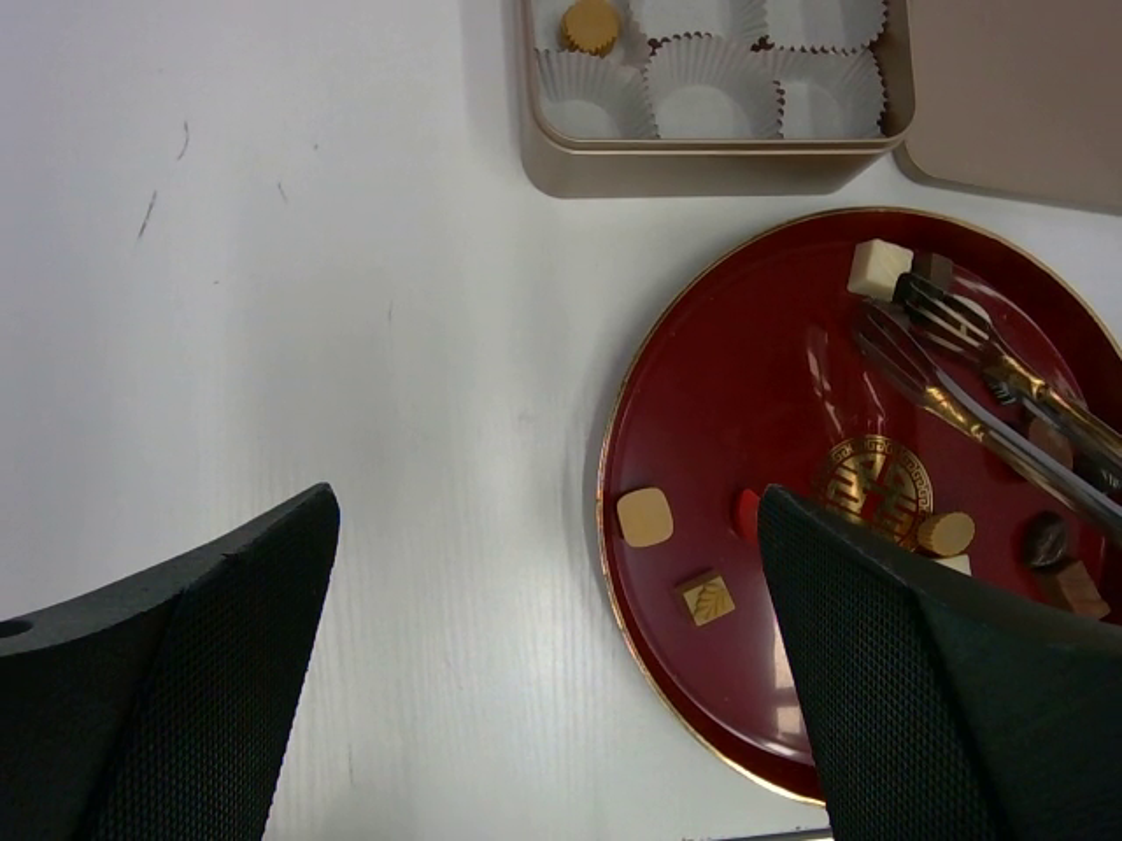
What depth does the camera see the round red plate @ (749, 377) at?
35.7 centimeters
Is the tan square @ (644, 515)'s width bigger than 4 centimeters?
no
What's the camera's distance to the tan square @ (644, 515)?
33.7 centimeters
